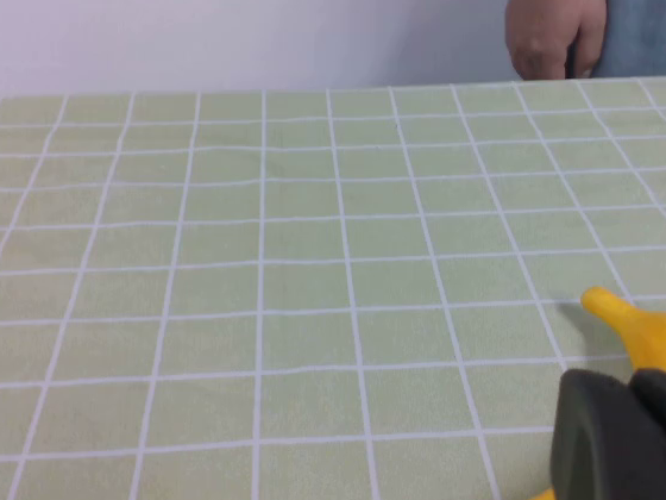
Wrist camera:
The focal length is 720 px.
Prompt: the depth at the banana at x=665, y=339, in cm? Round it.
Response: That's 30 cm.

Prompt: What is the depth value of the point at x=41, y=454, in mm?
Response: Its depth is about 315 mm.

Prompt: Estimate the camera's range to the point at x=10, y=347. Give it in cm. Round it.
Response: It's about 36 cm away.

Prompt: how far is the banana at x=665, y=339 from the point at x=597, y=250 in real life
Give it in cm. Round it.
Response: About 12 cm apart.

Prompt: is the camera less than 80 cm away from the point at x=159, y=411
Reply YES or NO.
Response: YES

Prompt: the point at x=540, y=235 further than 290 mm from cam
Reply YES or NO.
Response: YES

